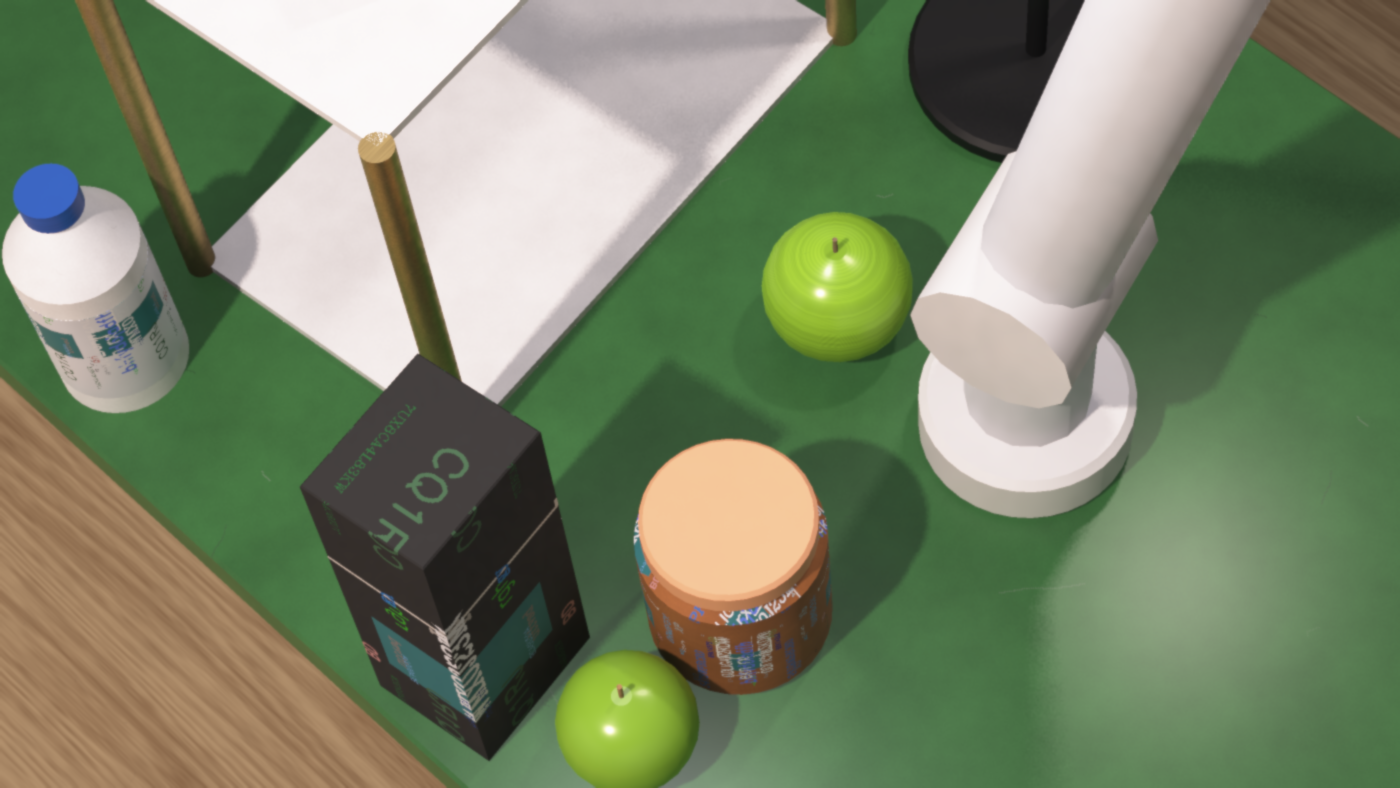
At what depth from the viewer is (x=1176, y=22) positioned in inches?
41.21

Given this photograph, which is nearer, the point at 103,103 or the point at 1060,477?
the point at 1060,477

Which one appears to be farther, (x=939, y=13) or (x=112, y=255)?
(x=939, y=13)

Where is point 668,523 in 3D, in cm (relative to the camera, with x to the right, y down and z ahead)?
(-1.4, 5.7, 130.0)

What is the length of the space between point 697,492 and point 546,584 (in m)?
0.078

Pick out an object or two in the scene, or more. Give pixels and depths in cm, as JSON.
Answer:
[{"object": "bottle", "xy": [93, 292], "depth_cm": 137.4}, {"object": "box", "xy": [451, 554], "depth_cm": 119.8}]

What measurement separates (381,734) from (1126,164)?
46.56 inches

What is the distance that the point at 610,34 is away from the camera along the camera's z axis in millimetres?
1552

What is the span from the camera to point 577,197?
1.504 metres

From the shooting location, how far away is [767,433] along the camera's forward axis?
1436mm

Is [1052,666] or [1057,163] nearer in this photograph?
[1057,163]

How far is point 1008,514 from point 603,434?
202mm

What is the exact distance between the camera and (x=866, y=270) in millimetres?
1402

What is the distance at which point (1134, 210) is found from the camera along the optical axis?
3.892ft

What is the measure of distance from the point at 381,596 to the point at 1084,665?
33.5 cm

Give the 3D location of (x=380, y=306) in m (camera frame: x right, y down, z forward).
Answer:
(-0.161, -0.044, 1.480)

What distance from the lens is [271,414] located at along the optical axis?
1460 millimetres

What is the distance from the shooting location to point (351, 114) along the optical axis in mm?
1222
